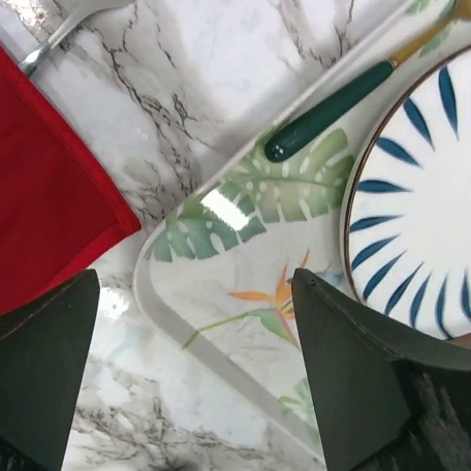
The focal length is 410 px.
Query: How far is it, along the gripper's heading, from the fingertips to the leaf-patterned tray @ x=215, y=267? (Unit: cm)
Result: It's 5.8 centimetres.
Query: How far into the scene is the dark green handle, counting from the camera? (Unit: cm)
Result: Depth: 22.0 centimetres.
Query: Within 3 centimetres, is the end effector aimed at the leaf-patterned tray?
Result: No
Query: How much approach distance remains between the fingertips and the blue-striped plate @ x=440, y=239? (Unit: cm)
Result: Something like 8.6 centimetres.
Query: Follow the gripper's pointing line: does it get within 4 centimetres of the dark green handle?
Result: No
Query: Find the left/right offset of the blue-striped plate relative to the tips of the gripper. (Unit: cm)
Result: It comes to 16.2 centimetres to the right.
